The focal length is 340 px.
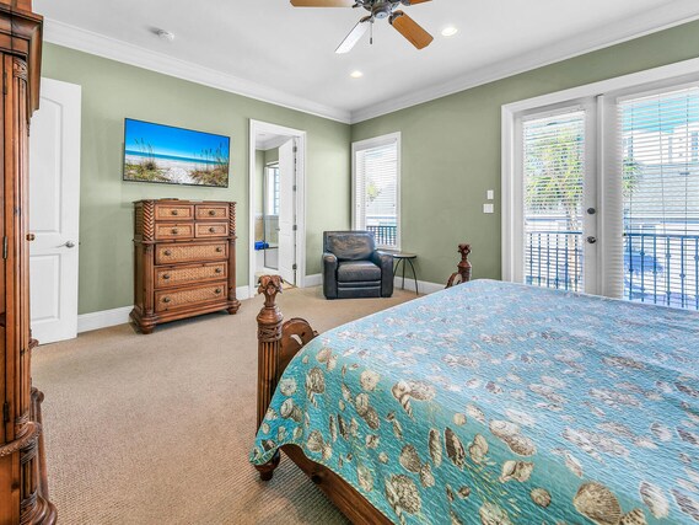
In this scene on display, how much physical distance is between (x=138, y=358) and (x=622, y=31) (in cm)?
508

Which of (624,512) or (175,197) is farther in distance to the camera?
(175,197)

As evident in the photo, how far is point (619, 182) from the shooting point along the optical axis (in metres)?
3.40

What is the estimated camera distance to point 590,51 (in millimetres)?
3479

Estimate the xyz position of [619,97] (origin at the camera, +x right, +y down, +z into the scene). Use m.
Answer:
(2.54, -1.55, 3.38)

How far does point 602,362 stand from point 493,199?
133 inches

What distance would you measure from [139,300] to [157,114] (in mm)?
2020

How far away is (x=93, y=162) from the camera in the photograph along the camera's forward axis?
129 inches

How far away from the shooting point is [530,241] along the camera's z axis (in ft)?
13.3

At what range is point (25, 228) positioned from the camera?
1.00 metres

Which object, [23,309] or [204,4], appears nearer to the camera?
[23,309]

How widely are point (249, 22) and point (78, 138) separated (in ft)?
6.06

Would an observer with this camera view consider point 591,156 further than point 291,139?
No

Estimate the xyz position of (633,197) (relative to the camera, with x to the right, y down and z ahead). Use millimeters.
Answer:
(2643, -609, 3355)

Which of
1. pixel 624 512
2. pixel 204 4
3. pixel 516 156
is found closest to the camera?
pixel 624 512

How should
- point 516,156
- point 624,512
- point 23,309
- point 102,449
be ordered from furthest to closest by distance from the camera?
point 516,156
point 102,449
point 23,309
point 624,512

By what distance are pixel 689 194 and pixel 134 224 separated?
17.1 feet

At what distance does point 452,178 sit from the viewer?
15.2 ft

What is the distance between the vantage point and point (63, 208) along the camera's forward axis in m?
2.89

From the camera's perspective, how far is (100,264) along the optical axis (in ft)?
11.0

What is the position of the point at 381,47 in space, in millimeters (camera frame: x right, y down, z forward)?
(320, -2219, 3580)

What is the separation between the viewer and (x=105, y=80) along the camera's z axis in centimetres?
331

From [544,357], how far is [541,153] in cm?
344
